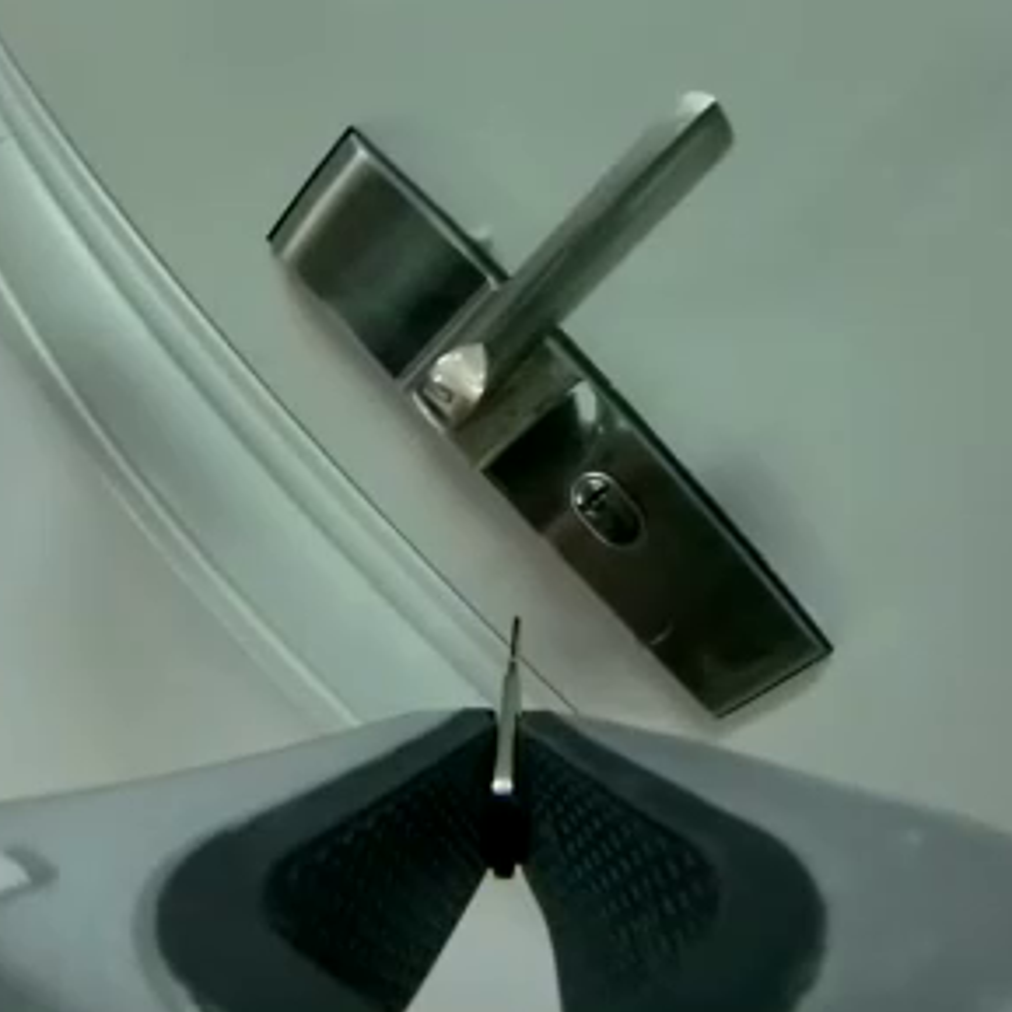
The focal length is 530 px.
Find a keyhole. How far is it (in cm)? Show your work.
Position in the image: (604, 506)
Edge pixels: (576, 477), (635, 537)
Apparent size = √((635 - 576)² + (537 - 477)²) = 84 px
Actual size ≈ 3.6 cm
Depth = focal length · actual size / apparent size = 530 · 3.6 / 84 = 22.7 cm
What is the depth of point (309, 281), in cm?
22.7
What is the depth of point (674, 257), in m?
0.196
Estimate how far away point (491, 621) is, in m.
0.259
